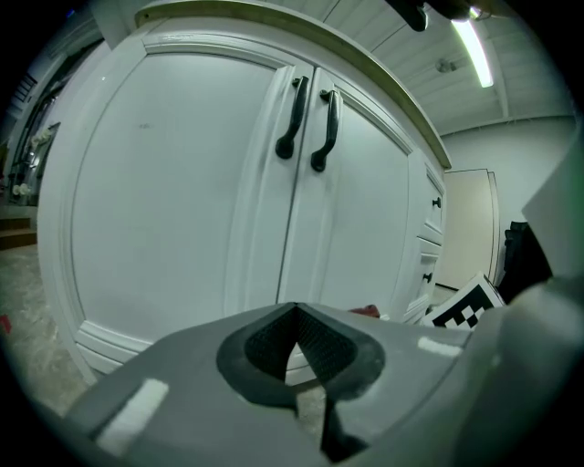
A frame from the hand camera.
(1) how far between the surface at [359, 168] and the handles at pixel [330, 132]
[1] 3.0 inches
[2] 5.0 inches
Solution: 1
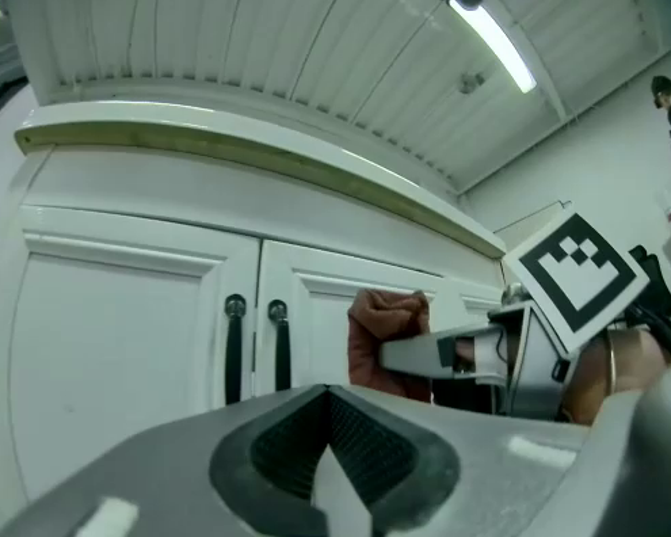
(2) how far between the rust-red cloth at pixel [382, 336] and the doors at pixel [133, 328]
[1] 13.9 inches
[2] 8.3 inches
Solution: 2
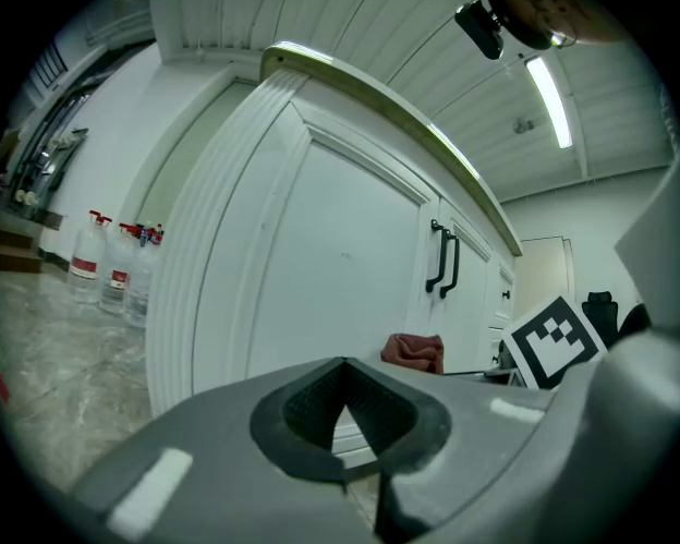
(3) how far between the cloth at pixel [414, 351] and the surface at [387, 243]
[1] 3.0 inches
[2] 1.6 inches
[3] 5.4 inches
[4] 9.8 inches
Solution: 3
